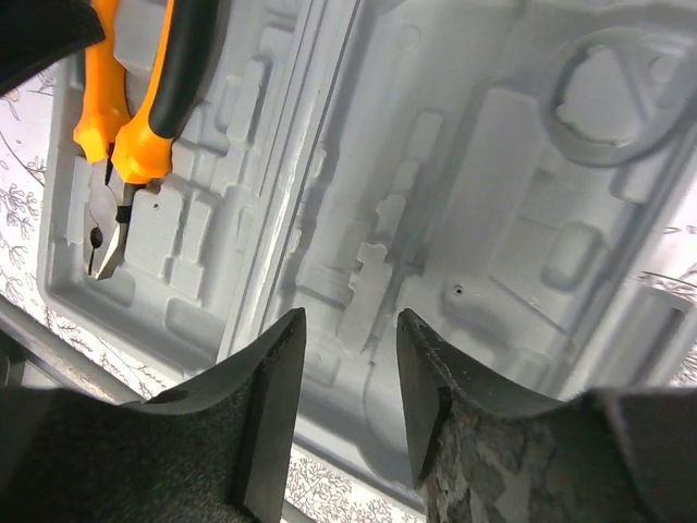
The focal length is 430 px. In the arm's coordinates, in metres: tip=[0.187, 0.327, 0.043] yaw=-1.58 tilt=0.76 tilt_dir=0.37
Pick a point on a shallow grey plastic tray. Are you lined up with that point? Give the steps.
Shallow grey plastic tray: at (477, 163)
Spot straight below the gripper: (375, 299)
Gap right in the picture ≈ 0.039 m
Gap up in the picture ≈ 0.053 m
Picture right, in the arm's axes = (cos(yaw), sin(yaw)) = (cos(-1.58), sin(-1.58)) = (-0.009, -1.000)
Picture up, in the arm's axes = (-sin(yaw), cos(yaw)) = (1.000, -0.009)
Move = gap right × picture right + gap up × picture up = 0.039 × (-0.009, -1.000) + 0.053 × (1.000, -0.009) = (0.053, -0.039) m
New position = tip + move = (0.187, 0.327) + (0.053, -0.039) = (0.240, 0.288) m
Length of the move = √(0.053² + (-0.039)²) = 0.066 m
Lined up (within 0.02 m)? 0.066 ≥ 0.02, so no
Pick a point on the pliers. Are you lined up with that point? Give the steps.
Pliers: at (132, 147)
Spot straight below the gripper: (375, 299)
Gap right in the picture ≈ -0.103 m
Gap up in the picture ≈ 0.063 m
Picture right, in the arm's axes = (cos(yaw), sin(yaw)) = (cos(-1.58), sin(-1.58)) = (-0.009, -1.000)
Picture up, in the arm's axes = (-sin(yaw), cos(yaw)) = (1.000, -0.009)
Move = gap right × picture right + gap up × picture up = -0.103 × (-0.009, -1.000) + 0.063 × (1.000, -0.009) = (0.064, 0.102) m
New position = tip + move = (0.187, 0.327) + (0.064, 0.102) = (0.251, 0.429) m
Length of the move = √(0.064² + 0.102²) = 0.120 m
Lined up (within 0.02 m)? 0.120 ≥ 0.02, so no
